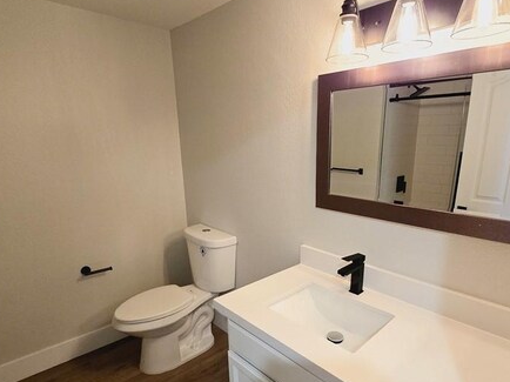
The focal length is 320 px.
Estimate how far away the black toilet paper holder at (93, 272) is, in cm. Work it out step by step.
Endpoints: (79, 271), (113, 268)
Physical size ≈ 21.9 cm
Size in pixels = √((113 − 79)² + (271 − 268)²) = 34 px
Depth = focal length × physical size / size in pixels = 320 × 21.9 / 34 = 206.1 cm
